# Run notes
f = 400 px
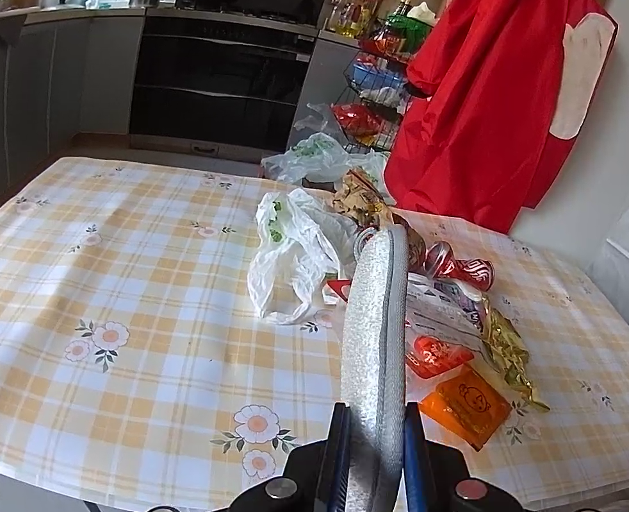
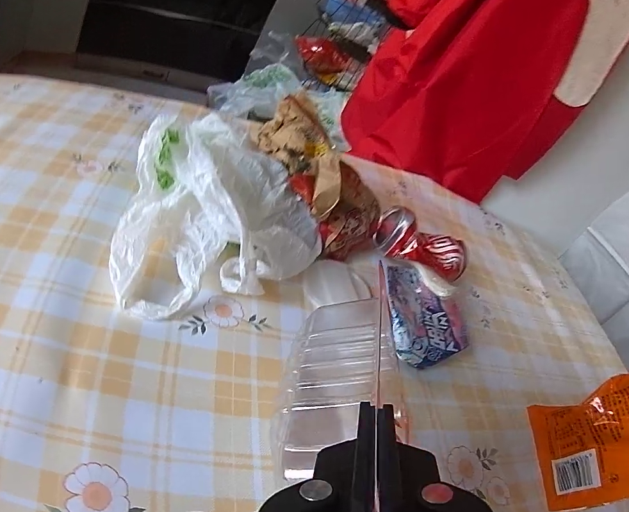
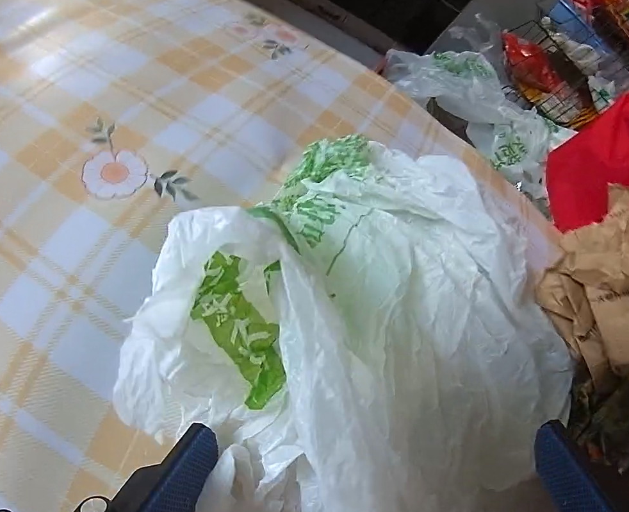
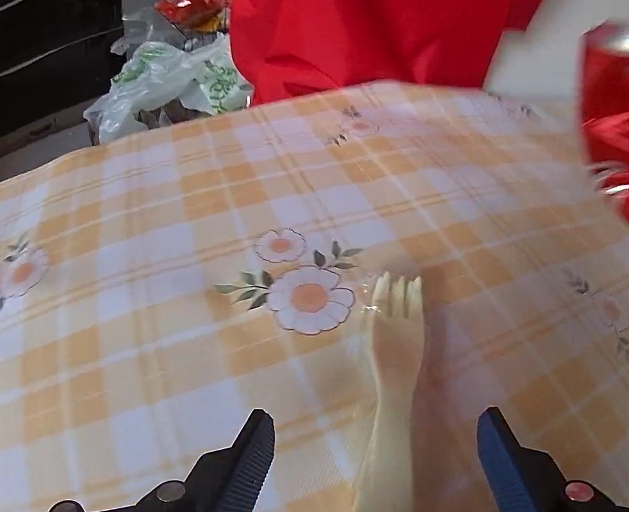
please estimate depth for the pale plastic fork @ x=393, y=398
roughly 13.6 cm
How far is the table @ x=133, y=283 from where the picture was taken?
roughly 18.6 cm
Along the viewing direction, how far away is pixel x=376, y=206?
roughly 23.3 cm
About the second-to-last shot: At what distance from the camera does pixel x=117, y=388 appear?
roughly 11.2 cm
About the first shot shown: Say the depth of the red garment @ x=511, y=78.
roughly 61.7 cm
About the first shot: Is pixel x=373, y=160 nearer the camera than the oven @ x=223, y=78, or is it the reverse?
pixel x=373, y=160
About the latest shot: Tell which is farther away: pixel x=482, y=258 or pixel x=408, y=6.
pixel x=408, y=6
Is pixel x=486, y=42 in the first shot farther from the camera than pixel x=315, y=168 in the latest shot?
yes
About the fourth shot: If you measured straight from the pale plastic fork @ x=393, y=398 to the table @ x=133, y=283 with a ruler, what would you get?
roughly 13.7 cm
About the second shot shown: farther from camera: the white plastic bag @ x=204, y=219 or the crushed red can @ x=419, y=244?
the crushed red can
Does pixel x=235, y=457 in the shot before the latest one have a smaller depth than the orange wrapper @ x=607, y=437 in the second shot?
yes
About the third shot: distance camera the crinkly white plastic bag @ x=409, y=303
roughly 10.9 cm
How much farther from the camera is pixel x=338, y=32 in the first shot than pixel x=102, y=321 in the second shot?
161.7 cm
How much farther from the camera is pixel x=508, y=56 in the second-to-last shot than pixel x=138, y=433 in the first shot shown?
67.8 cm
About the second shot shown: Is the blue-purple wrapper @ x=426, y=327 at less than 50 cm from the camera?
yes
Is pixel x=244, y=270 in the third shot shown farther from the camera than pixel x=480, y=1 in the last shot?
no
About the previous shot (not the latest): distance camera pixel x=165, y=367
roughly 10.7 cm
